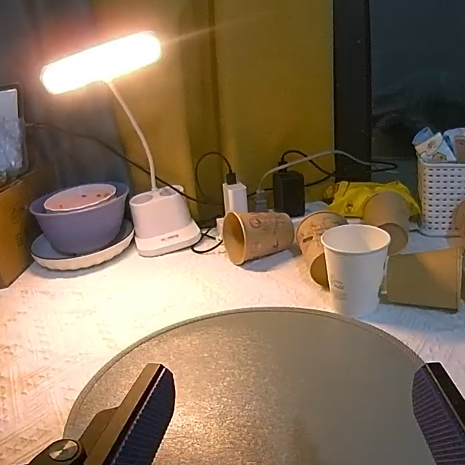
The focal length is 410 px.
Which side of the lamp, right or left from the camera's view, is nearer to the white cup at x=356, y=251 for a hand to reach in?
Right
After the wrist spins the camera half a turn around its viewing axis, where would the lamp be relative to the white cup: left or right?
Right
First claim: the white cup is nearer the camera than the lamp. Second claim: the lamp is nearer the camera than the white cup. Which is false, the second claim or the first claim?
The second claim
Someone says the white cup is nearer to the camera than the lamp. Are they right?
Yes
